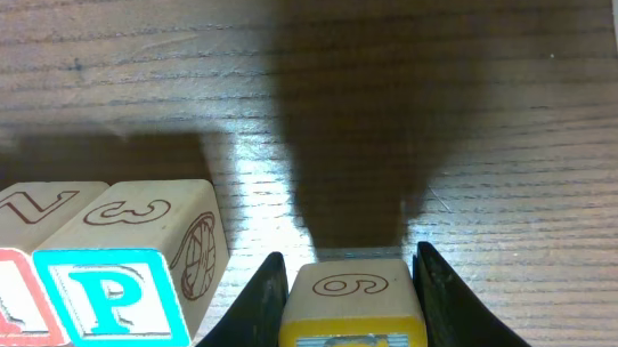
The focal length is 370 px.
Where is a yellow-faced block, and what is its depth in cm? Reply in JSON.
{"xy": [352, 313], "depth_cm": 7.6}
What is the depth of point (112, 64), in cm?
9.2
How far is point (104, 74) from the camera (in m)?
0.093
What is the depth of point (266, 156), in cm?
10.0
